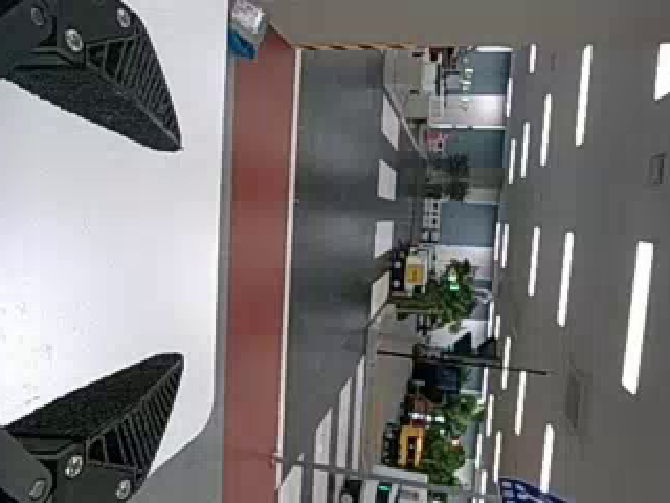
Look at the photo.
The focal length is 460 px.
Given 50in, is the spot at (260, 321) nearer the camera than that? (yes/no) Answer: no
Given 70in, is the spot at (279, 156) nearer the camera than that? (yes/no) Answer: no
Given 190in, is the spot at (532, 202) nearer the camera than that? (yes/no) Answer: no
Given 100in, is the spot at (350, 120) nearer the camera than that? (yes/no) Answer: no
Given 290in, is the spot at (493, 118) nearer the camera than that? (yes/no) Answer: no
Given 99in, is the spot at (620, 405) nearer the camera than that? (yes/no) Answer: no
